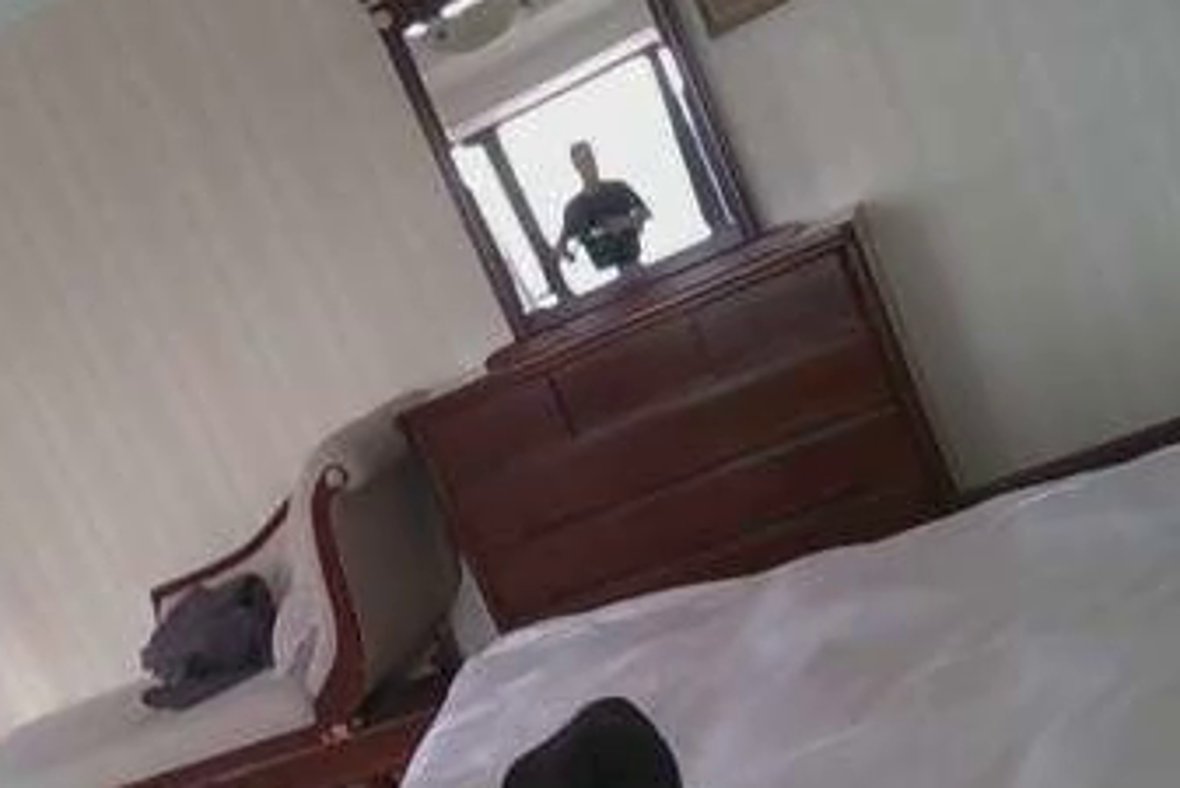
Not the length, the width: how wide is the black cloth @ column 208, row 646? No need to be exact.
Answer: 1 ft
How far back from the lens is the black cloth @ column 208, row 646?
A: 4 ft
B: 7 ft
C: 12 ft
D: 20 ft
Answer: C
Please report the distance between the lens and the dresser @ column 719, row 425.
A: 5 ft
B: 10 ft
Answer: B
